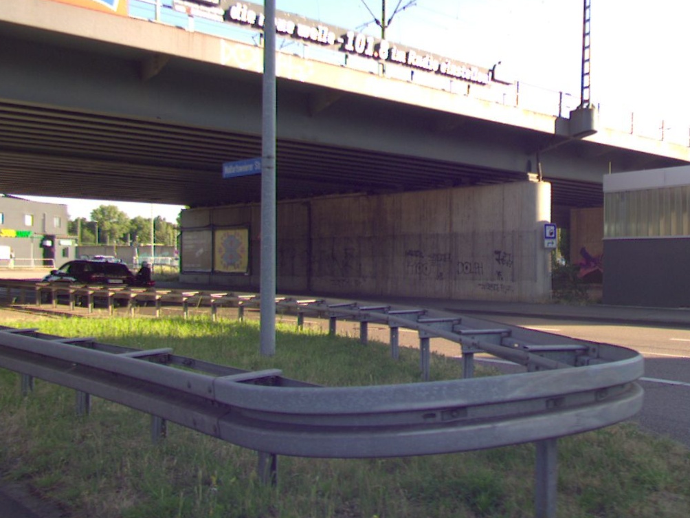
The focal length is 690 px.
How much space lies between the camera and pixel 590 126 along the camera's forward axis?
25.0 metres

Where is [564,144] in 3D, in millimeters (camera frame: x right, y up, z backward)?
(9498, 4793, -28616)

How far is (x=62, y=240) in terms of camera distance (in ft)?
275

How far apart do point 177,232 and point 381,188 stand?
17.1 meters

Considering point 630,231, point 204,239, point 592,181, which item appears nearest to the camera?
point 630,231

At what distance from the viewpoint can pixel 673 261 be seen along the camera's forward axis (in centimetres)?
2246

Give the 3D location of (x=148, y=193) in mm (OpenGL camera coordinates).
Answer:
(-10105, 3342, -37998)

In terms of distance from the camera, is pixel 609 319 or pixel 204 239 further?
pixel 204 239

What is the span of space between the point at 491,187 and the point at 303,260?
41.4 feet

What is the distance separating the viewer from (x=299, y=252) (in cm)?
3725

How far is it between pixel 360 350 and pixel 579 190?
27305 millimetres

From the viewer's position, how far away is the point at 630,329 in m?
18.0

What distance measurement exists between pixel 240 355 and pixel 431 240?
21.8 m

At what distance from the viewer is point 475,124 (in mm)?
24781

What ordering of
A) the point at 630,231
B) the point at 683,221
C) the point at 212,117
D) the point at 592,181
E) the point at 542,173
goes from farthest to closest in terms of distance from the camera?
1. the point at 592,181
2. the point at 542,173
3. the point at 630,231
4. the point at 683,221
5. the point at 212,117

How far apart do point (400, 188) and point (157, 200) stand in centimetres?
1630

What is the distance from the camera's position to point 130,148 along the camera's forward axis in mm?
23760

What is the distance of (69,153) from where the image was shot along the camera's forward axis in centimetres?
2715

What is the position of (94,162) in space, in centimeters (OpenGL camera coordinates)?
(-927, 353, -2749)

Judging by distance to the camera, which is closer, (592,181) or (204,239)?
(592,181)

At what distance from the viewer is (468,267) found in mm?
28600

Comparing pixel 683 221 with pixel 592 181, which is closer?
pixel 683 221

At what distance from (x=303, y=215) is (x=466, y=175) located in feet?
38.3
